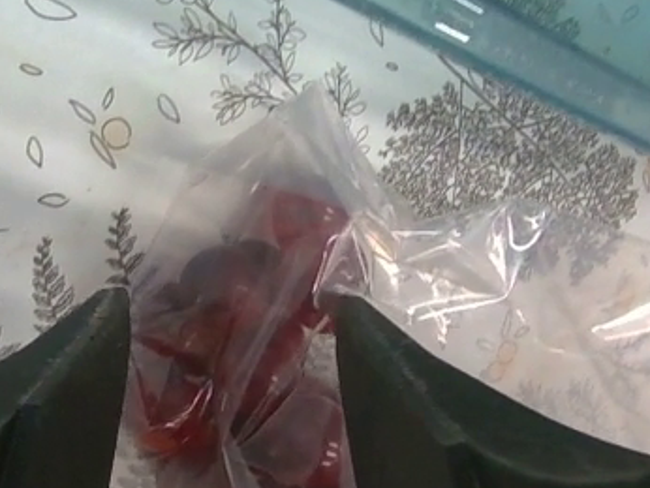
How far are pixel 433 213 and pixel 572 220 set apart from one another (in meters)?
0.064

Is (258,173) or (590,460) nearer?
(590,460)

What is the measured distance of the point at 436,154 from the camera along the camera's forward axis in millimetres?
224

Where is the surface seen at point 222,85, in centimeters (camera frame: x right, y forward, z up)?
(-2.6, 18.1, 3.9)

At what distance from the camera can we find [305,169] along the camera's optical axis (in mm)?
193

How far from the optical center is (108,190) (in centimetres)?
17.3

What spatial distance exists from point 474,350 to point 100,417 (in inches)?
6.53

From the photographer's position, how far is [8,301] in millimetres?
167

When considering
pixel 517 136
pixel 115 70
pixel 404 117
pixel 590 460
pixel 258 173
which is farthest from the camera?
pixel 517 136

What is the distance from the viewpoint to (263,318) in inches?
6.57

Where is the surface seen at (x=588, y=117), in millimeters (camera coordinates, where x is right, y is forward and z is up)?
(87, 256, 43)

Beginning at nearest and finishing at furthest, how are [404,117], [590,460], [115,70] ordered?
[590,460] → [115,70] → [404,117]

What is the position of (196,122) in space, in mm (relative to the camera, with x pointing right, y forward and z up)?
(-32, 180, 30)

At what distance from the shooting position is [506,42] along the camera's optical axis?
22.6 centimetres

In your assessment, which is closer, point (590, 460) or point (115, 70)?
point (590, 460)

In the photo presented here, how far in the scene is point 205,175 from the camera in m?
0.185

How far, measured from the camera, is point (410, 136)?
0.712 feet

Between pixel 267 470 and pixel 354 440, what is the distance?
0.158ft

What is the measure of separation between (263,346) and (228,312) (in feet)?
0.040

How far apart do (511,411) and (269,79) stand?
4.71 inches

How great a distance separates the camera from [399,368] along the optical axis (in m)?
0.104

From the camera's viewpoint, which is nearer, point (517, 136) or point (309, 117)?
point (309, 117)

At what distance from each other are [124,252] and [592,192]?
0.169 metres
